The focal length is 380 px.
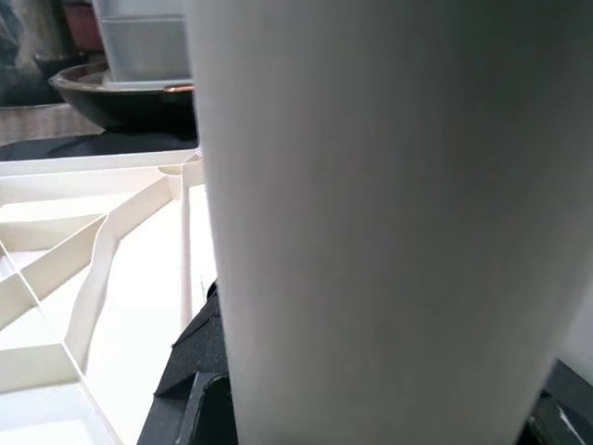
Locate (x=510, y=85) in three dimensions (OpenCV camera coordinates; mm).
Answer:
(23, -14, 39)

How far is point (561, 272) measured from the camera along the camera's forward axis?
0.05 m

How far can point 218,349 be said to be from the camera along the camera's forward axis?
0.07 meters

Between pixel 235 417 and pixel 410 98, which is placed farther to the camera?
pixel 235 417

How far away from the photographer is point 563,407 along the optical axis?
0.06 metres

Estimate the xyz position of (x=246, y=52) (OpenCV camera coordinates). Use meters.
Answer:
(-0.006, -0.020, 0.044)

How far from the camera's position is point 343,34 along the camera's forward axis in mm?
40

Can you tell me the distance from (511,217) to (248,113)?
1.36 inches

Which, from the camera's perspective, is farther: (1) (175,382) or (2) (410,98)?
(1) (175,382)

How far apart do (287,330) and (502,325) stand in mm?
30

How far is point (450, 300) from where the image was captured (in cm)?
5.0

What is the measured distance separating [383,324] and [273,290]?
0.053ft

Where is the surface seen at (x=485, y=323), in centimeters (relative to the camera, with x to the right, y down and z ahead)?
(2.6, 1.4, 5.1)

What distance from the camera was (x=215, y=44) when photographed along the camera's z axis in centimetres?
4.6

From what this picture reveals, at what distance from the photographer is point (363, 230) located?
0.05 meters

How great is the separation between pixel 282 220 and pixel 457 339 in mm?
30

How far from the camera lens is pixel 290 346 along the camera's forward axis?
58 mm

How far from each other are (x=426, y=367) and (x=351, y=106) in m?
0.04

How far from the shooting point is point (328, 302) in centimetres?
5.3
